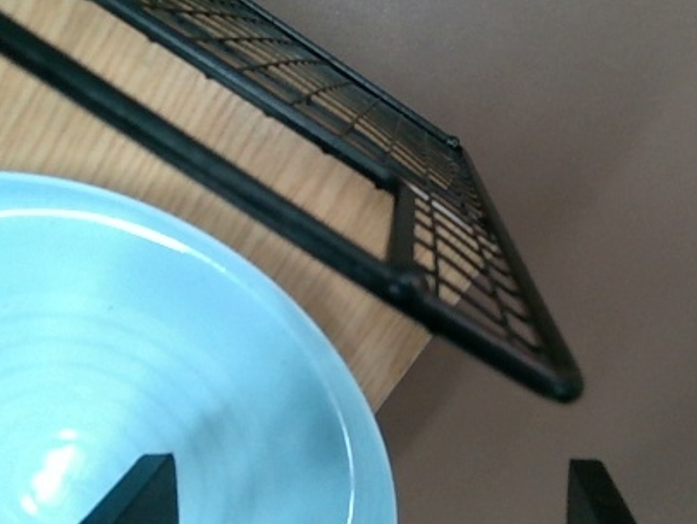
Say the depth of the plate near x=74, y=386. In centimeters, please. Return JSON.
Answer: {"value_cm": 18.8}
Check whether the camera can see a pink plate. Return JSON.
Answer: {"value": false}
